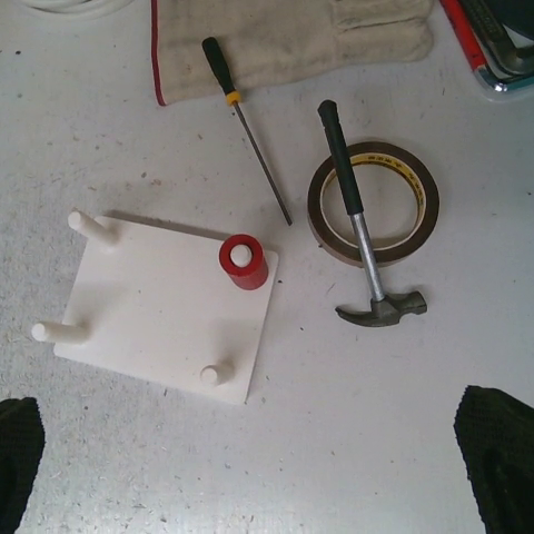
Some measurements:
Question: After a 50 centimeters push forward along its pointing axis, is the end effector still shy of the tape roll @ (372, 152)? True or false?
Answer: False

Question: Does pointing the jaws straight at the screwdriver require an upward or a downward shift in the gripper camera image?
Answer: up

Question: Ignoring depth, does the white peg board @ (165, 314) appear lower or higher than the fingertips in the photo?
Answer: Higher

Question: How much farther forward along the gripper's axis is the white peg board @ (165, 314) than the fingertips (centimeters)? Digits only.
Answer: 21.7

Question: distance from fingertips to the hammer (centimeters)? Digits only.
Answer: 25.1

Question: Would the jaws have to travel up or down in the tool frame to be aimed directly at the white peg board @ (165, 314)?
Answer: down

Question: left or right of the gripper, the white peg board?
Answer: left

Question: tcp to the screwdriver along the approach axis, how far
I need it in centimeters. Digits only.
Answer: 33.5

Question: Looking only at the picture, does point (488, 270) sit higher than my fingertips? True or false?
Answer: True

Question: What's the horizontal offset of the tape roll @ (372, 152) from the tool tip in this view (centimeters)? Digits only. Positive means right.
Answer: 10.2

